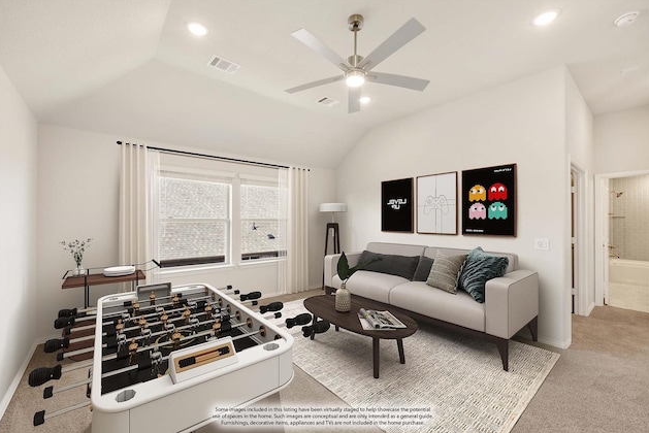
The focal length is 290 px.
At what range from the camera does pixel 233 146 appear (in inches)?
163

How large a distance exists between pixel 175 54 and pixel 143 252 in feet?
7.26

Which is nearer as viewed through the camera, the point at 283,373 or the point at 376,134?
the point at 283,373

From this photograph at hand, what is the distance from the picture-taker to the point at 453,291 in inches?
115

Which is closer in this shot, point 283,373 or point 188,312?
point 283,373

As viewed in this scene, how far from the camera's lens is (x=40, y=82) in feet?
7.25

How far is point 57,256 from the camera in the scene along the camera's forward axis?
299 cm

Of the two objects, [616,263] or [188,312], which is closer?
[188,312]

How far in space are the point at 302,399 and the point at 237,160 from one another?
3302 mm

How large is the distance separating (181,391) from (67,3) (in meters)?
2.01

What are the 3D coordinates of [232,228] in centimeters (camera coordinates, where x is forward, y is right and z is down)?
(426, -137, 18)

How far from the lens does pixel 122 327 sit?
145 cm

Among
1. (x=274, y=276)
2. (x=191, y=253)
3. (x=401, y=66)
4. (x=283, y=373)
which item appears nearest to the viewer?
(x=283, y=373)

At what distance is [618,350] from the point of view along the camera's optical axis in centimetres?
272

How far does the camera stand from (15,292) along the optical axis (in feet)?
7.29

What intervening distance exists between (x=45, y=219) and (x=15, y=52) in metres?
1.89

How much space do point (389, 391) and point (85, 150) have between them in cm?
388

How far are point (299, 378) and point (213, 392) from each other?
1.49 m

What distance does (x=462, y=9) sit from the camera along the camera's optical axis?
6.74 feet

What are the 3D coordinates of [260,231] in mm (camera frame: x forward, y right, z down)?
(4630, -1040, 241)

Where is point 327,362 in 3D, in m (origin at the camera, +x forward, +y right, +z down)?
(2.53, 0.03, 1.29)

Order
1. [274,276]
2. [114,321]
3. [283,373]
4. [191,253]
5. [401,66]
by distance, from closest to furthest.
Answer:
1. [283,373]
2. [114,321]
3. [401,66]
4. [191,253]
5. [274,276]

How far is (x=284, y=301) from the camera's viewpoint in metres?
4.36
